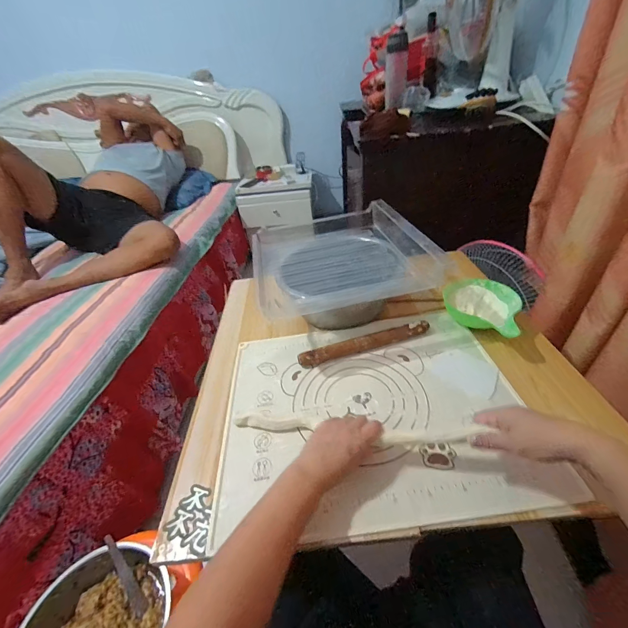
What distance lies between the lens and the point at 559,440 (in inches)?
13.55

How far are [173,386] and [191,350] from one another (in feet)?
0.596

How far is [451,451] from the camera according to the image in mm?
464

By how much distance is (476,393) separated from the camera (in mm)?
543

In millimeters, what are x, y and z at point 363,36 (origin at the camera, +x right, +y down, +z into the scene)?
(275, -1536, 1721)

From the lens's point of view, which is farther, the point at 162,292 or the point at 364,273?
the point at 162,292

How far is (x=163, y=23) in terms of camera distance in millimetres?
1756

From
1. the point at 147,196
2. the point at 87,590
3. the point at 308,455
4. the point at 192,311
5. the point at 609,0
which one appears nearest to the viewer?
the point at 308,455

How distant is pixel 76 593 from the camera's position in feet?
1.777

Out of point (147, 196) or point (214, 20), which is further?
point (214, 20)

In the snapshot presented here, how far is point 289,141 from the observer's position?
2049mm

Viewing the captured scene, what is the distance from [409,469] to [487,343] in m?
0.317

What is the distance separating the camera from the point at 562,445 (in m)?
0.342

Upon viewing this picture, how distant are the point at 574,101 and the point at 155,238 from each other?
132.3cm

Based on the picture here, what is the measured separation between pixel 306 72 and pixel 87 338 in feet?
6.112

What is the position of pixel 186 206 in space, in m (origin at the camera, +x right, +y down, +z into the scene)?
(-0.694, -0.585, 1.697)

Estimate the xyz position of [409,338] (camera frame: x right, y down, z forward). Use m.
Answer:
(0.200, 0.052, 0.652)

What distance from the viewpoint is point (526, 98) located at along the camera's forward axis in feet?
3.407

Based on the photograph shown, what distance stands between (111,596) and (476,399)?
704 mm

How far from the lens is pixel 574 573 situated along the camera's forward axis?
742mm

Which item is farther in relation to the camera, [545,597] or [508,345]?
[545,597]

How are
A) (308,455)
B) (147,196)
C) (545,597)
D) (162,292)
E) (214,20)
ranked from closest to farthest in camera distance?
(308,455) < (545,597) < (162,292) < (147,196) < (214,20)

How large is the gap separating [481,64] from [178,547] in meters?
1.598
